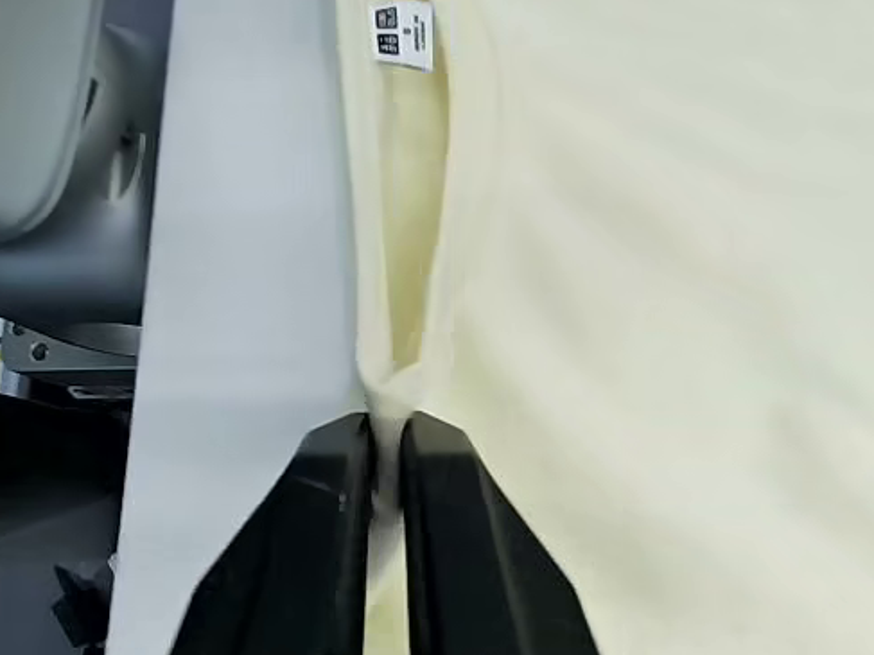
Find the true width of the small label.
Around 1.7 cm
Give the depth of the small label relative to the camera.
Around 15.1 cm
